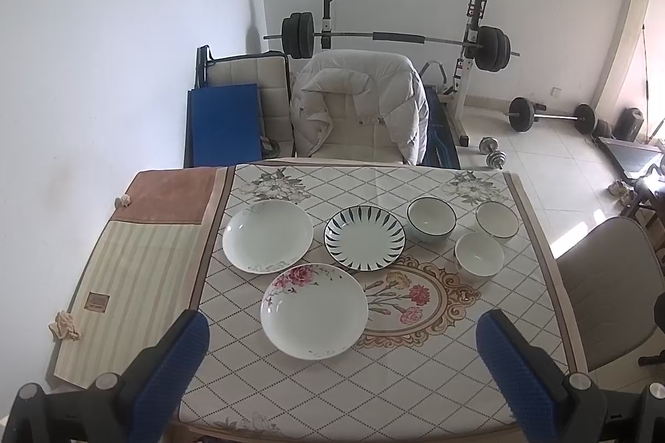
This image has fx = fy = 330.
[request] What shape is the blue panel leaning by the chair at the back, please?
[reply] Rectangular
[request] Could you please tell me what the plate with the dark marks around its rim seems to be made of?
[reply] Glazed ceramic
[request] How broad is the striped plate at 364,237? Reply in plain English.
[reply] 19.1 cm, roughly.
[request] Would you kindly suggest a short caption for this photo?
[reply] Plates and bowls on a patterned tablecloth
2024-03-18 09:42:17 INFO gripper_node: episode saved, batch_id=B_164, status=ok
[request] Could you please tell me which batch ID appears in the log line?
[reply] B_164
